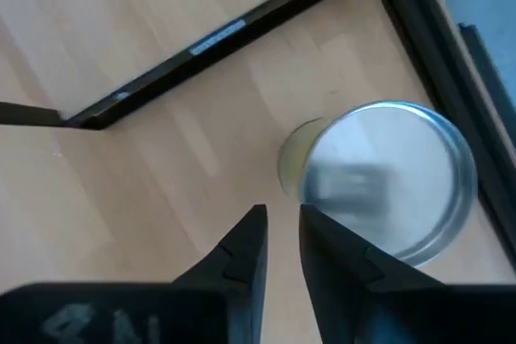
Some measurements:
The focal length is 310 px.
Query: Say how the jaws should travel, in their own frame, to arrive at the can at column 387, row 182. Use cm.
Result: Right 4.2cm, then up 1.1cm, then forward 1.1cm.
